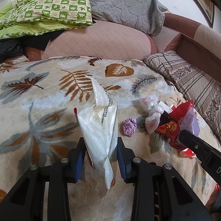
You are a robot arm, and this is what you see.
| the knotted white plastic bag near <153, 112> depth from viewpoint (cm) | 21.6 |
| nearer to lens (the ball near <129, 127> / the crumpled white wrapper near <99, 122>) | crumpled white wrapper |
| farther of the leaf-pattern blanket near <33, 101> and the pink cushion near <101, 40> | pink cushion |
